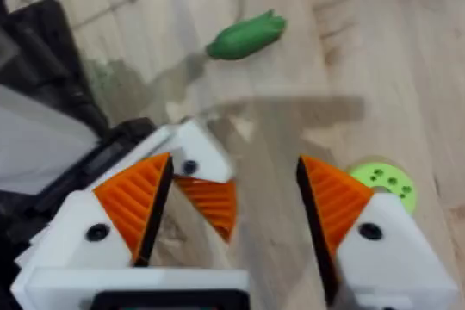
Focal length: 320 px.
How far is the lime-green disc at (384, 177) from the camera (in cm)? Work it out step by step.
Actual size ≈ 7.2 cm
Endpoints: (363, 164), (416, 198)
Size in the image = sqrt((416 - 363)^2 + (198 - 164)^2) = 63 px
Distance from the camera = focal length * actual size / size in the image = 320 * 7.2 / 63 = 36.6 cm
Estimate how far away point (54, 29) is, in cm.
38.9
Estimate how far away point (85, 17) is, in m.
0.392
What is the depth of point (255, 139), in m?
0.393
